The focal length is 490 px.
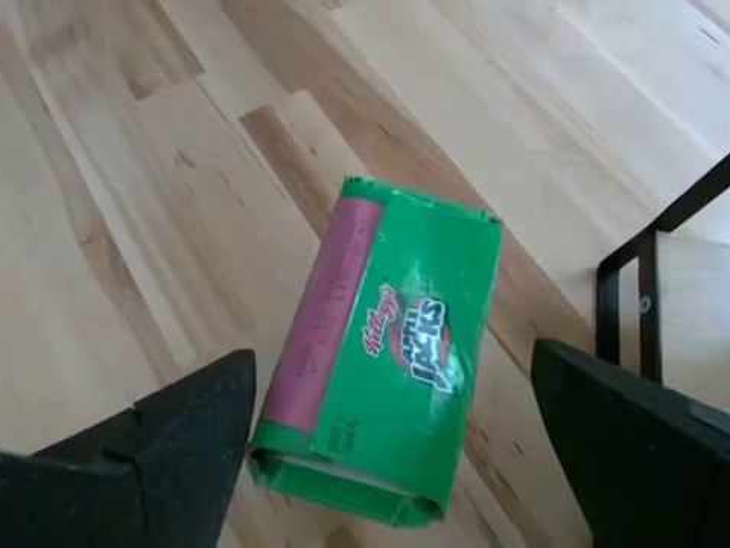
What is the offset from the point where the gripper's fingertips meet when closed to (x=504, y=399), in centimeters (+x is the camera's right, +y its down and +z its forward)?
(5.6, 3.9, 11.7)

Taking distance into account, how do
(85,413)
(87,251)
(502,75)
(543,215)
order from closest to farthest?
(85,413)
(87,251)
(543,215)
(502,75)

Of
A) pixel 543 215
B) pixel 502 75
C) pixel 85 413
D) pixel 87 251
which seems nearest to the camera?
pixel 85 413

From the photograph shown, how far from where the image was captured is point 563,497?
0.21 meters

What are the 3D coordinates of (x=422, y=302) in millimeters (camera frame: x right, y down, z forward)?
(12, 6, 105)

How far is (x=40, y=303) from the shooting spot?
0.23m

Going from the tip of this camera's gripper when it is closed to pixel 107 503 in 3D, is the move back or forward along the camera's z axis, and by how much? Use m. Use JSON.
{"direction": "back", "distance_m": 0.057}

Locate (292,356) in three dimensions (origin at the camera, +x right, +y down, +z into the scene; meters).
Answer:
(-0.015, 0.017, 0.101)

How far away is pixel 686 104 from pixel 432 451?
0.31 metres

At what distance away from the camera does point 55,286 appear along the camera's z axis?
23.1 centimetres

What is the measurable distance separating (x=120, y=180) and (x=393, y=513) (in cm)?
22.7

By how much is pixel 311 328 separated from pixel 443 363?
2.8cm

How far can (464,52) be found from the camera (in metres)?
0.31

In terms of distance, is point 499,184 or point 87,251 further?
point 499,184

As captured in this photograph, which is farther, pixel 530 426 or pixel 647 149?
pixel 647 149

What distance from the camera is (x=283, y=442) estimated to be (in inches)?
3.72

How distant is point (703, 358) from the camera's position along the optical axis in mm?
192

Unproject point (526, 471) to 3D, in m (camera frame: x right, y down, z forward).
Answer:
(0.070, 0.085, 0.214)

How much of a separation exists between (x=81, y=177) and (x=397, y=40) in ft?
0.67

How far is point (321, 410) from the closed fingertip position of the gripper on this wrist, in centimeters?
2.3

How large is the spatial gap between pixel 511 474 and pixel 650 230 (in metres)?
0.12

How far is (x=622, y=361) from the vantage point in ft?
0.75

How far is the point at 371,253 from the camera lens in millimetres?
108

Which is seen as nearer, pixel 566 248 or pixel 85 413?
pixel 85 413

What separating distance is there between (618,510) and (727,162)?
155 mm

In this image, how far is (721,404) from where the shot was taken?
18.5cm

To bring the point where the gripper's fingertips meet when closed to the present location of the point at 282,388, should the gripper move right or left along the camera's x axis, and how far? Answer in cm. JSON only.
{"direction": "left", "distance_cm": 2.5}
